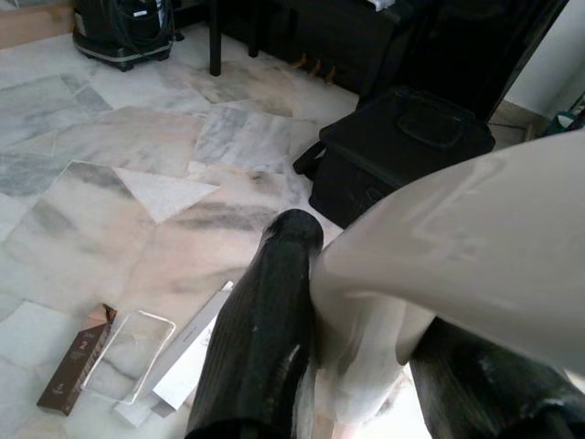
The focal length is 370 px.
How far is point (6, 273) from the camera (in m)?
0.81
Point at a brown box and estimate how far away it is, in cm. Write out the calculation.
Location: (59, 395)
Endpoints: (66, 352), (91, 366)
Apparent size = sqrt((91 - 66)^2 + (366 - 352)^2) = 29 px
Physical size: about 5.3 cm
Distance from the camera = focal length * physical size / apparent size = 370 * 5.3 / 29 = 67.6 cm
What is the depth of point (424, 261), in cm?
7.4
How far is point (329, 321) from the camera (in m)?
0.07
